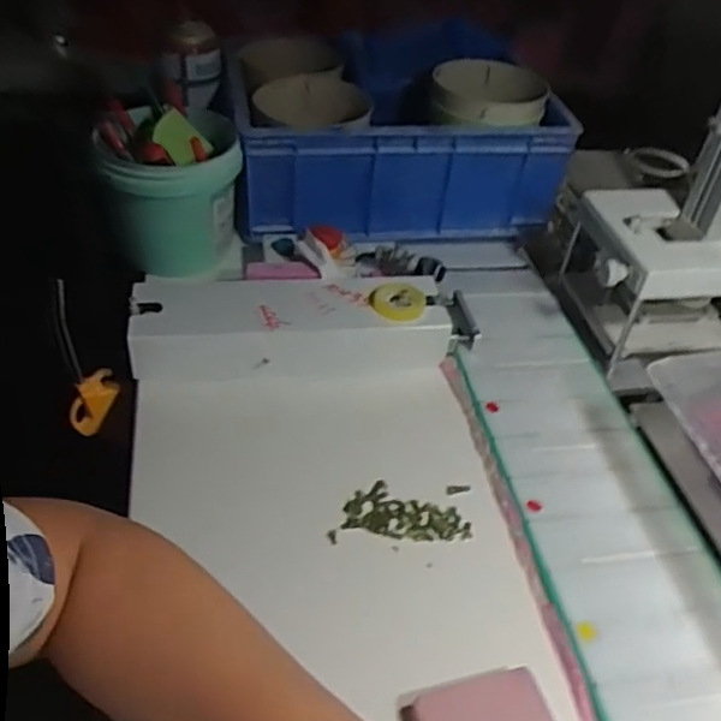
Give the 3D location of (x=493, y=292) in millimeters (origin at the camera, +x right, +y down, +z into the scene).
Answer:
(126, -64, 696)

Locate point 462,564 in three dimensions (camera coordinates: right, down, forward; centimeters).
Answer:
(6.6, 13.3, 47.9)

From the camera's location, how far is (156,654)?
30.3cm

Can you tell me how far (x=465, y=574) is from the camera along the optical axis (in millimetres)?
474

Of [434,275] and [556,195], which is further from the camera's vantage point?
[556,195]

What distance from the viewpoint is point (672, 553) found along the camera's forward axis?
1.607ft

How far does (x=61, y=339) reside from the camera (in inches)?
22.18

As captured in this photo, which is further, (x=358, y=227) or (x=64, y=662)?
(x=358, y=227)

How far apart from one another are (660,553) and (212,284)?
15.34 inches

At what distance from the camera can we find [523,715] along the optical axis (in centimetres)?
39.2

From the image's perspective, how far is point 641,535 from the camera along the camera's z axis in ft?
1.626

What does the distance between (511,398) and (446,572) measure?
16.6cm

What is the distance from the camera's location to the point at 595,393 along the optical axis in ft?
1.986

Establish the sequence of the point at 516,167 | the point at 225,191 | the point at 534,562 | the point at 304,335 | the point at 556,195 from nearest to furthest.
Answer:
1. the point at 534,562
2. the point at 304,335
3. the point at 225,191
4. the point at 516,167
5. the point at 556,195

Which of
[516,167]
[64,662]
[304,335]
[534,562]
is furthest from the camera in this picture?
[516,167]

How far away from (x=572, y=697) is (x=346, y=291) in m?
0.340

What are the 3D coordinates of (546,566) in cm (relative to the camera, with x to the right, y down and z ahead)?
(12.0, 13.3, 47.4)

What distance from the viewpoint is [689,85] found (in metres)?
1.350

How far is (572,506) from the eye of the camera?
20.07 inches

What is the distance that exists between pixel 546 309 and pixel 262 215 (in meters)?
0.283

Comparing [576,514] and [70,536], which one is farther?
[576,514]

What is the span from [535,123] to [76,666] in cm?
61.5

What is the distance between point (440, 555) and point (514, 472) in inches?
3.56
